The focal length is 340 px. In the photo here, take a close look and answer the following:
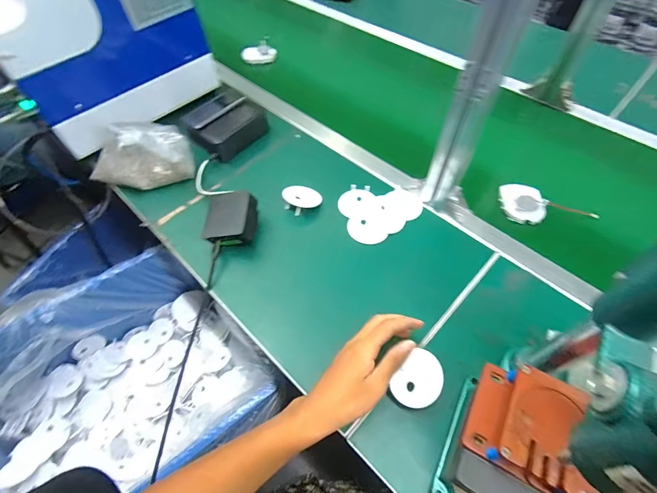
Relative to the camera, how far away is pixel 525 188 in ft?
1.86

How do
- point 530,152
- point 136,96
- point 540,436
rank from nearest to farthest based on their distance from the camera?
point 540,436 → point 136,96 → point 530,152

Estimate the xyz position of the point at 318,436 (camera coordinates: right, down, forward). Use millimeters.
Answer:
(-10, 192, 345)

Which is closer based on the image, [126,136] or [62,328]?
[126,136]

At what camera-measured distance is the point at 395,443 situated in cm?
37.7

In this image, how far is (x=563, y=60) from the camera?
679mm

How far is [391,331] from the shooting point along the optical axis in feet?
1.23

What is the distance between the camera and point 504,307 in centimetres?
47.8

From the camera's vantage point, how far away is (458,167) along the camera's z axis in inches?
19.28

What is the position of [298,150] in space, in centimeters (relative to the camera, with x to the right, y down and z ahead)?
(-5.8, -18.6, 66.2)

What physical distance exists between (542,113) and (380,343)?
75.2cm

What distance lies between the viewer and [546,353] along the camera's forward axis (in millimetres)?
356

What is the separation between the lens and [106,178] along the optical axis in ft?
1.95

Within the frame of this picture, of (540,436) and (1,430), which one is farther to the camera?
(1,430)

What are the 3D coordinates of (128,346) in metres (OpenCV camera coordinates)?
(-0.467, 0.232, 0.793)

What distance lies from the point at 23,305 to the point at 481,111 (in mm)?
877

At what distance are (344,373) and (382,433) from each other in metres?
0.09

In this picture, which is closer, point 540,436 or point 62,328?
point 540,436

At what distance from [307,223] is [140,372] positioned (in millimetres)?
564

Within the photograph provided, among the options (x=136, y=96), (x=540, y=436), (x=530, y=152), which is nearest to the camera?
(x=540, y=436)

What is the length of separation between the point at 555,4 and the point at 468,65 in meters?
0.43

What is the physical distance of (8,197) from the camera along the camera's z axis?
38.83 inches

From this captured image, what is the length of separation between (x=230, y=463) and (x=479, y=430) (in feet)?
0.81
